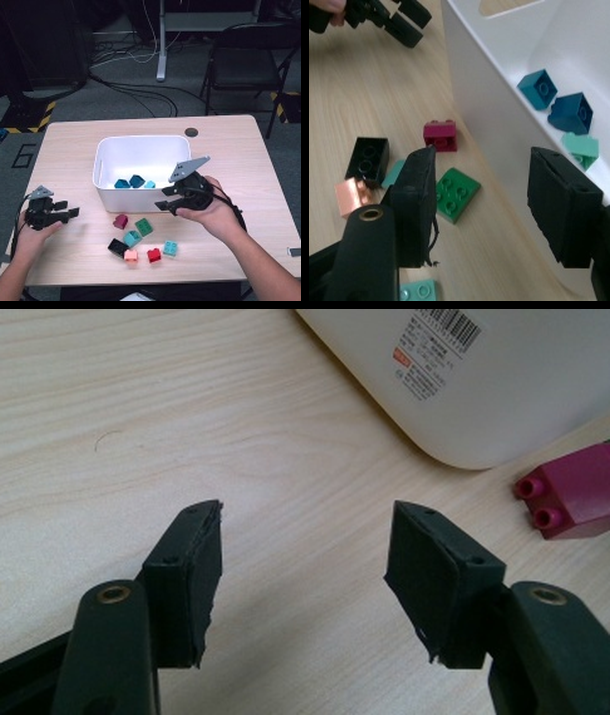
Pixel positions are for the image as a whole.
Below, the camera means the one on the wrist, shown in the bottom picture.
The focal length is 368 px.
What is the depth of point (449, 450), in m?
0.16
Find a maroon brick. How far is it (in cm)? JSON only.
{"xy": [584, 489], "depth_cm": 15.3}
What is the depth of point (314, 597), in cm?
13.2
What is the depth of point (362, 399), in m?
0.19
